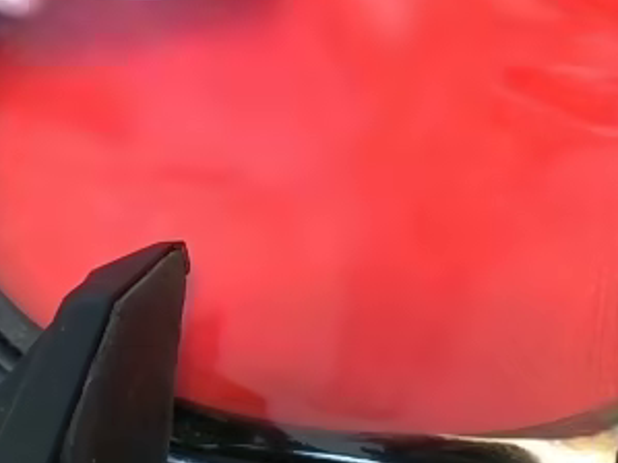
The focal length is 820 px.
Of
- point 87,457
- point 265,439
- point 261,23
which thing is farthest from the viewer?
point 261,23

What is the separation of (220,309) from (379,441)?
34 mm

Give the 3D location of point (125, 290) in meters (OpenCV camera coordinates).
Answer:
(-0.023, 0.007, 0.104)

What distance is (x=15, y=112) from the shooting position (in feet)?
0.519

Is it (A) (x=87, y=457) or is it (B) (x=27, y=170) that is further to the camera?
(B) (x=27, y=170)

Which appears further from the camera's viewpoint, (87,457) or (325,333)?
(325,333)

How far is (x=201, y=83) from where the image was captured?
15.7 cm

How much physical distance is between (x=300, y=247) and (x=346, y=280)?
0.033ft

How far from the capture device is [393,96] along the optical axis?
0.492 ft

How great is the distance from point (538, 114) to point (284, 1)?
0.057 metres

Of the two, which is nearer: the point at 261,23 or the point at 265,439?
the point at 265,439

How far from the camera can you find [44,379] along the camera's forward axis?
8.7 cm

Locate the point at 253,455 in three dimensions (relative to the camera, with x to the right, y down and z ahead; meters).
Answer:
(-0.008, 0.032, 0.116)

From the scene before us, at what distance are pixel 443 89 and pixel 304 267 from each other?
4.3 cm

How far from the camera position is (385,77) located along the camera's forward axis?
0.501ft

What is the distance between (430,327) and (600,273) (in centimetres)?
2.7

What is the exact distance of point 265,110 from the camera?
15.2cm

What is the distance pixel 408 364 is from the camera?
12.2cm

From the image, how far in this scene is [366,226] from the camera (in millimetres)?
136

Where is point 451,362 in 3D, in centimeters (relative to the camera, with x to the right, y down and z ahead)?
(2.1, 2.0, 12.1)

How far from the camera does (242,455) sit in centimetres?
11.6

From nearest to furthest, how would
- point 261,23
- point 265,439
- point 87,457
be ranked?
1. point 87,457
2. point 265,439
3. point 261,23
